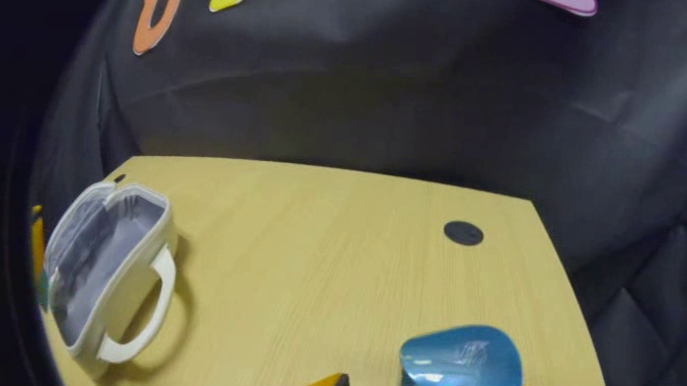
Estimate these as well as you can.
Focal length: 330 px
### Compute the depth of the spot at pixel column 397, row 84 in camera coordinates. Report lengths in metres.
0.525 metres.

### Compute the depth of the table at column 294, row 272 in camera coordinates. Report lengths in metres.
0.367 metres.

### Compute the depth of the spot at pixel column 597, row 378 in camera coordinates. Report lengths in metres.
0.211 metres.

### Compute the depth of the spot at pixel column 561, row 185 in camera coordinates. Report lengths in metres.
0.538 metres.

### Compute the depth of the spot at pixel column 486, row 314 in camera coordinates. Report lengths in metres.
0.304 metres.

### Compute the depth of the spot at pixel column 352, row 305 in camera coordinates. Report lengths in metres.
0.319 metres.

